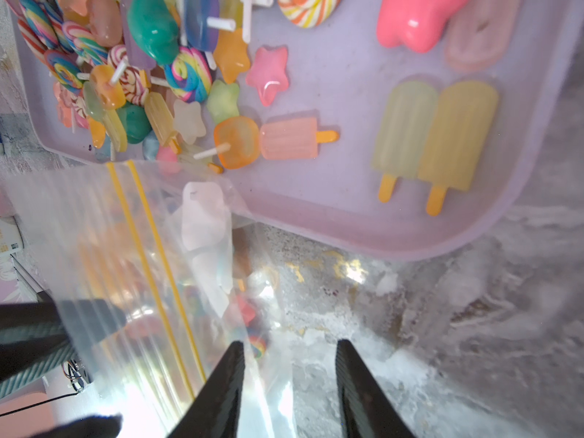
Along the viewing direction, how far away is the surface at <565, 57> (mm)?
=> Somewhere near 54 mm.
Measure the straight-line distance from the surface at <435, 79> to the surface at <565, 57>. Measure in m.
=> That's roughly 0.03 m.
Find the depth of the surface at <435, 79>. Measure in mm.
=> I'd say 74 mm.
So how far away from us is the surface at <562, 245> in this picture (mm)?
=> I'd say 71 mm.
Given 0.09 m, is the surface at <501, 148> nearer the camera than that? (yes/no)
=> yes
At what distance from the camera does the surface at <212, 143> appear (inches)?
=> Roughly 5 in from the viewpoint.
